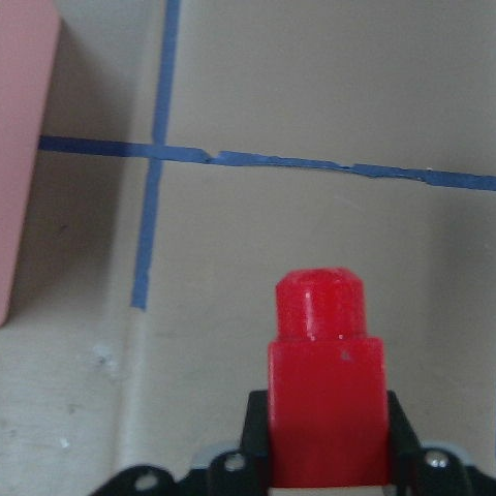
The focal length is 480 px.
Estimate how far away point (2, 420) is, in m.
0.315
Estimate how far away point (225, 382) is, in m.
0.314
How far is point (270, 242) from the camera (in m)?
0.323
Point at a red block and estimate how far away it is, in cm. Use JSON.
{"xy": [329, 429], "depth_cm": 13.2}
